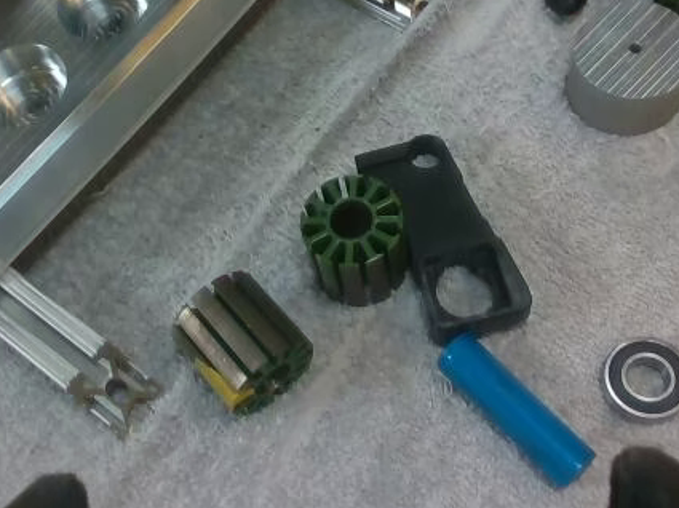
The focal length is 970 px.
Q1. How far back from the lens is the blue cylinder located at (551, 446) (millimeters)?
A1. It's 351 mm away.

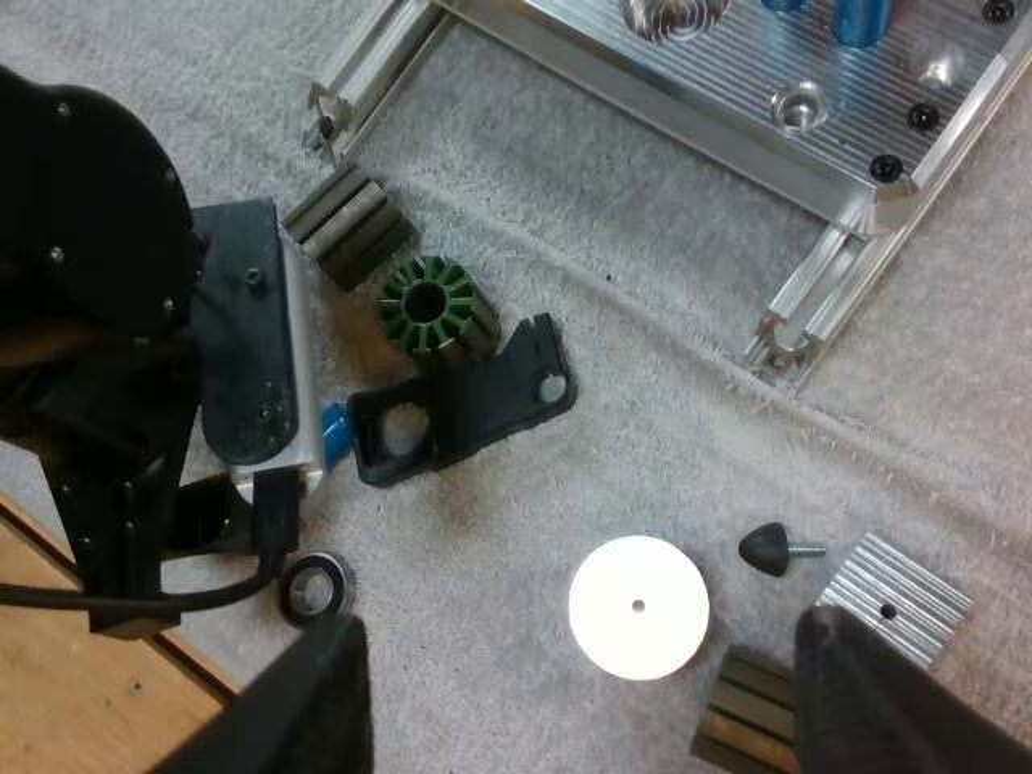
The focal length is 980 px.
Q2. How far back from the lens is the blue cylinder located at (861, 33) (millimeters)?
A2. It's 341 mm away.

